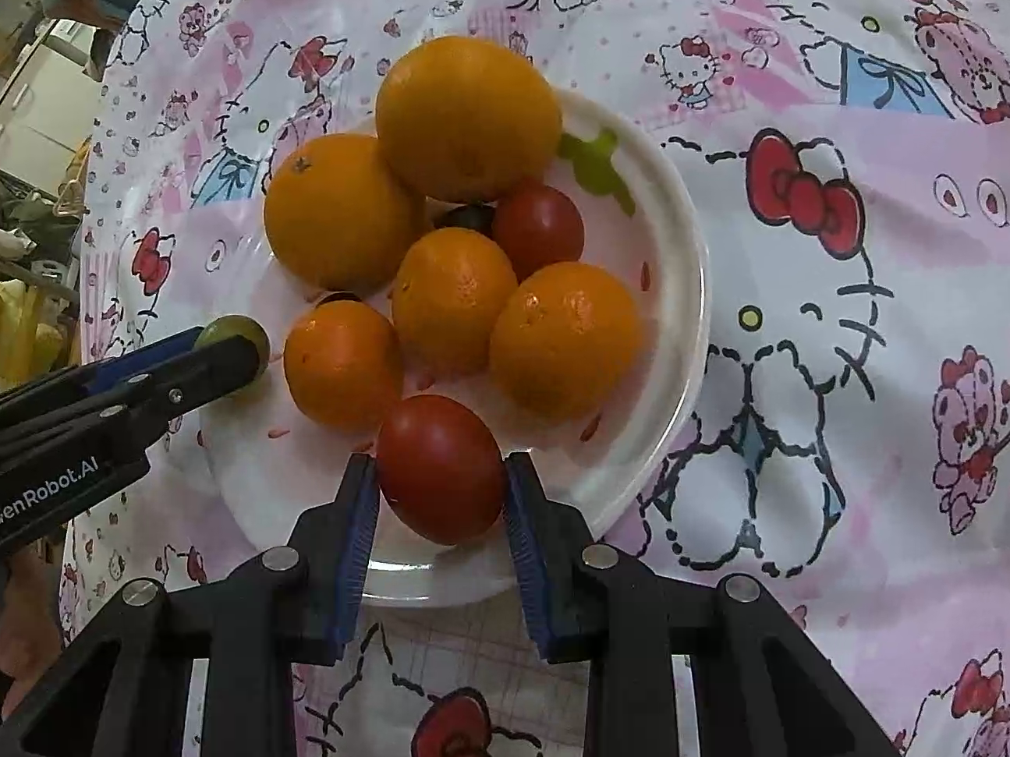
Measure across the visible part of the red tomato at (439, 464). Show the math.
Actual size ~ 3.9 cm
Edges: (422, 395), (459, 543)
Apparent size = sqrt((459 - 422)**2 + (543 - 395)**2) = 153 px
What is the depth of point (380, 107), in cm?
14.8
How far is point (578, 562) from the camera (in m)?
0.07
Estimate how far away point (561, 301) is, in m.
0.11
